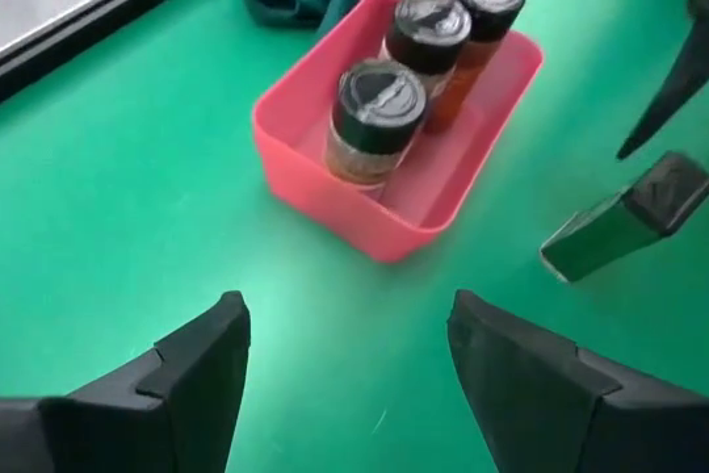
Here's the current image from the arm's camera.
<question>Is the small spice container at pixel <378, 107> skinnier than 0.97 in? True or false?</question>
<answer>false</answer>
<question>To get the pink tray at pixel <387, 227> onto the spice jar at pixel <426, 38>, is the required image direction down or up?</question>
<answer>up</answer>
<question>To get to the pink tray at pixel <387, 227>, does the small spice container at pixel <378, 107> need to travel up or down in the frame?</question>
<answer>down</answer>
